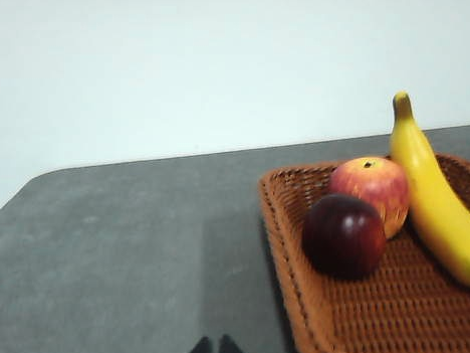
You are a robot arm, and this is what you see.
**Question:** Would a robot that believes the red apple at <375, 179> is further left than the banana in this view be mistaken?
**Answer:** no

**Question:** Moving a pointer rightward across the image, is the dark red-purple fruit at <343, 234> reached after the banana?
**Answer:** no

